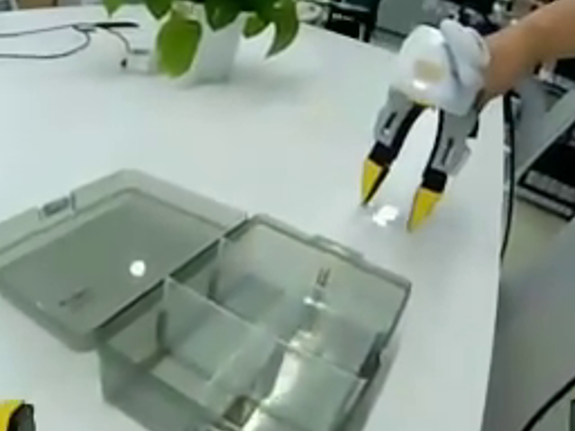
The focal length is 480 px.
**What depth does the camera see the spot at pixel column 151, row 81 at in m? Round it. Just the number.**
0.68

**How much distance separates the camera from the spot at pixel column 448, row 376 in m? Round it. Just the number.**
0.29

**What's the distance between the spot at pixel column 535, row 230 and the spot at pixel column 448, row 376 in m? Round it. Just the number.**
2.49

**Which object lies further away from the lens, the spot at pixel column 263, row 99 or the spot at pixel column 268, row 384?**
spot at pixel column 263, row 99

